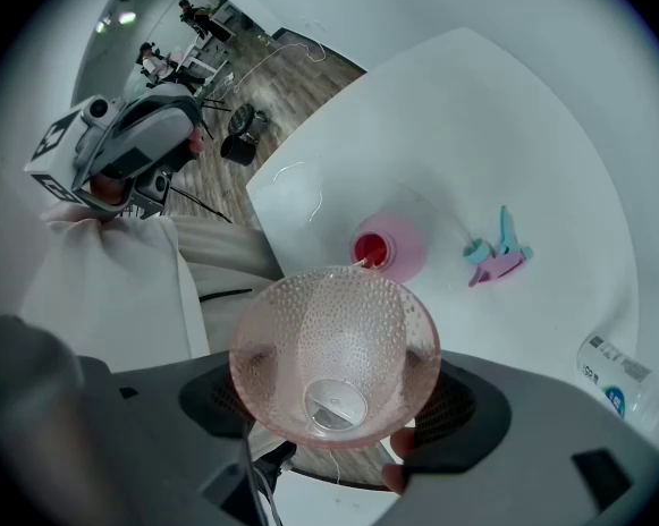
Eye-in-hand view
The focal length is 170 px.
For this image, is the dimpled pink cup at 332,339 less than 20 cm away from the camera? Yes
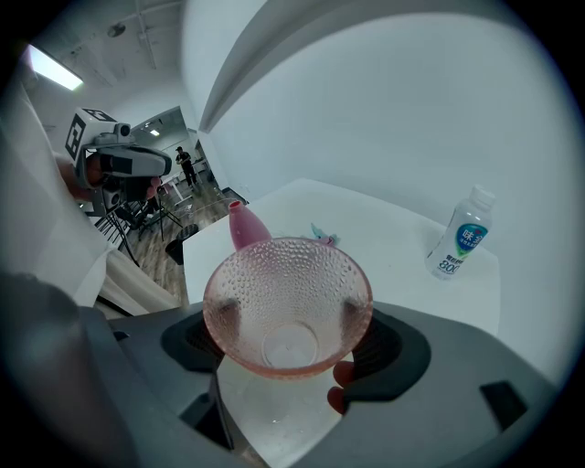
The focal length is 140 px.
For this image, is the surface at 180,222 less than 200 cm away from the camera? No
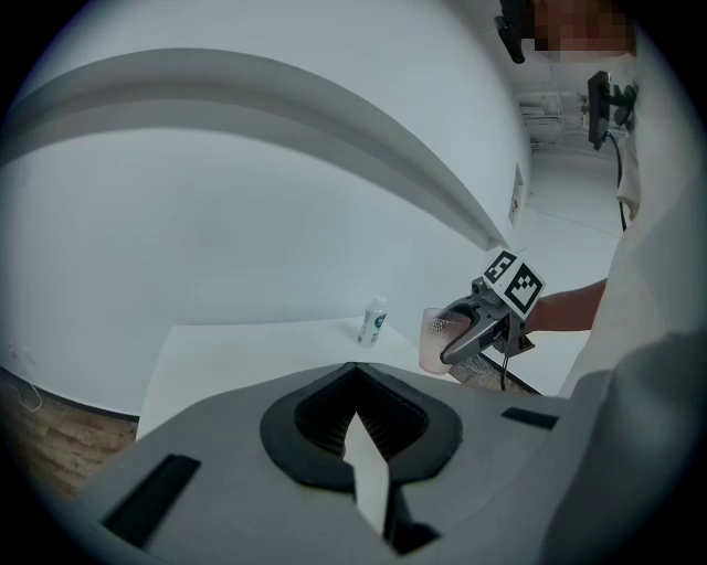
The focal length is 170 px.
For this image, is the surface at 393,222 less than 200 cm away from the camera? Yes
